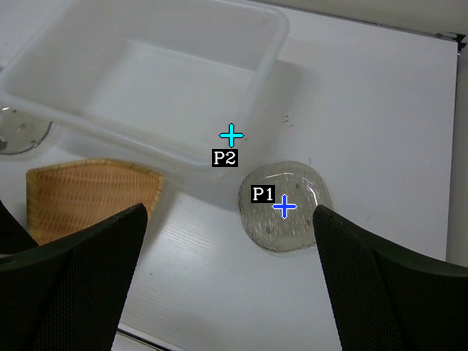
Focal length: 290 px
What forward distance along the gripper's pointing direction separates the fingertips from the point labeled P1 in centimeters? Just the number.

17.8

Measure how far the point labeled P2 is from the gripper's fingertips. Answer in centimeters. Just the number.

24.4

